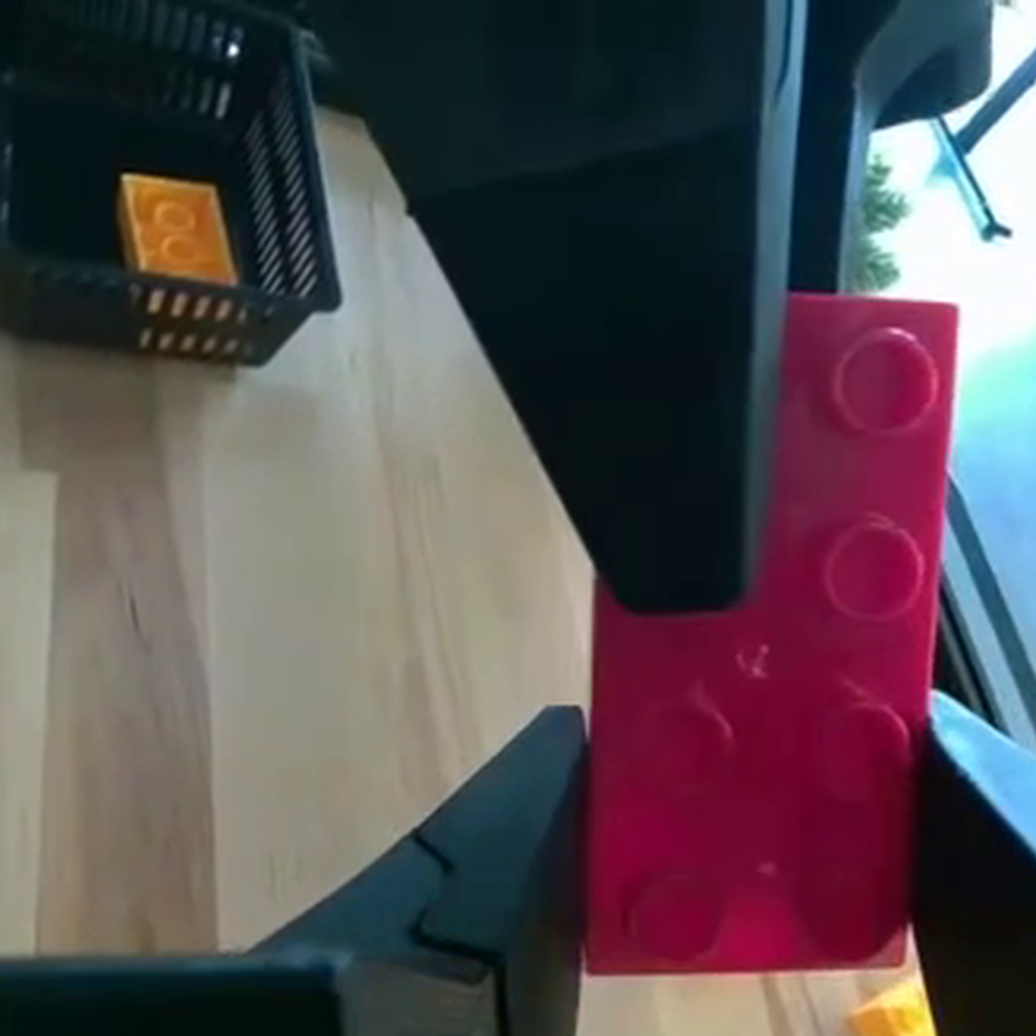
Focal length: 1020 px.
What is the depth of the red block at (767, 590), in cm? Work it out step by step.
Real size ≈ 6.0 cm
Opposite edges: (738, 973), (789, 301)
Size in the image = √((789 - 738)² + (973 - 301)²) = 674 px
Depth = focal length · real size / size in the image = 1020 · 6.0 / 674 = 9.1 cm
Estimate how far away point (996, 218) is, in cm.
301.0
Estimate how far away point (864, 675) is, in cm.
8.9
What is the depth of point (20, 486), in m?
0.316
